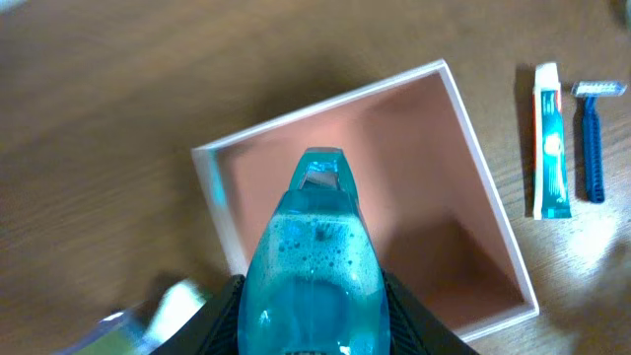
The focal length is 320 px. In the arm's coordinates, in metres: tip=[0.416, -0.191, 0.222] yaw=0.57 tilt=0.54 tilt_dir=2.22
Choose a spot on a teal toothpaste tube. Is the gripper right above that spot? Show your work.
Teal toothpaste tube: at (550, 207)
Going straight down, the gripper lands at: (315, 291)
Error right in the picture ≈ 0.214 m
Error up in the picture ≈ 0.023 m
Picture right, in the arm's axes = (cos(yaw), sin(yaw)) = (cos(0.57), sin(0.57)) = (0.842, 0.540)
Picture up, in the arm's axes = (-sin(yaw), cos(yaw)) = (-0.540, 0.842)
Move = error right × picture right + error up × picture up = 0.214 × (0.842, 0.540) + 0.023 × (-0.540, 0.842) = (0.168, 0.135) m
Target = tip + move = (0.416, -0.191) + (0.168, 0.135) = (0.584, -0.056) m
Distance to move = √(0.168² + 0.135²) = 0.216 m
Lined up (within 0.02 m)? 0.216 ≥ 0.02, so no
